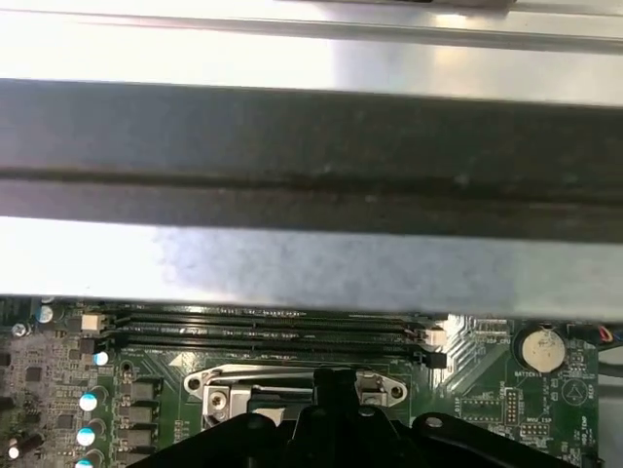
Prompt: Is the point at 240,311 nearer the camera than the point at 327,439 is? (Y/N)
Response: N.

Prompt: Depth reading at the point at 233,363?
Response: About 17.8 cm.

Prompt: What's the z-distance of the point at 370,340 from the camera?
Response: About 17.8 cm.

Prompt: How far is it from the point at 233,363 over to the point at 240,311?
Response: About 2.4 cm.

Prompt: Less than 9 cm between the lens and the point at 440,370? (Y/N)
Response: N.

Prompt: Tell me how far it is between the point at 327,439 and the point at 370,340.
Response: About 8.7 cm.

